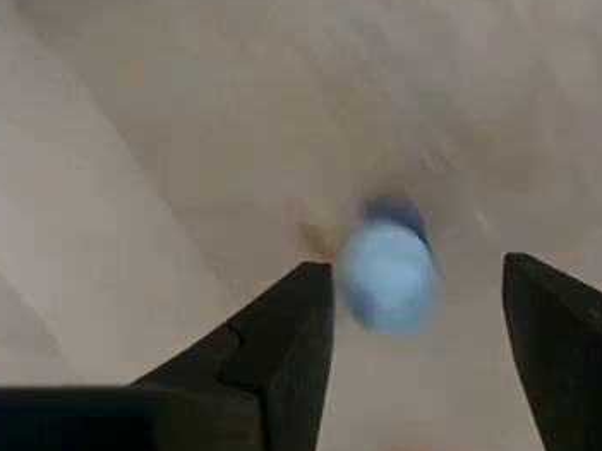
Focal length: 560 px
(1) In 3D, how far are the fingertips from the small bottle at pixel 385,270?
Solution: The separation between the fingertips and the small bottle at pixel 385,270 measures 0.4 inches.
